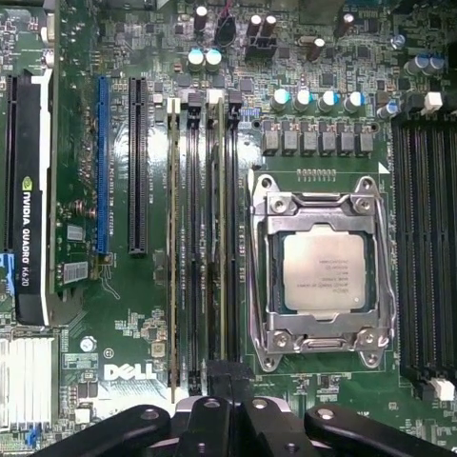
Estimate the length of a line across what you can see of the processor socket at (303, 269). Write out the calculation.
True size: about 7.6 cm
Edge pixels: (247, 271), (389, 267)
Size in the image = sqrt((389 - 247)^2 + (271 - 267)^2) = 142 px
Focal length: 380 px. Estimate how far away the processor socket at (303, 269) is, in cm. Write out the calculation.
Depth = focal length * true size / size in the image = 380 * 7.6 / 142 = 20.3 cm
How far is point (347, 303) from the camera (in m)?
0.194
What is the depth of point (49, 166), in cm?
12.6
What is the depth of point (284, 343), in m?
0.193
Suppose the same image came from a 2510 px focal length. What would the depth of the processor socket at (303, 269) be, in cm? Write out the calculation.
Depth = focal length * true size / size in the image = 2510 * 7.6 / 142 = 134.3 cm
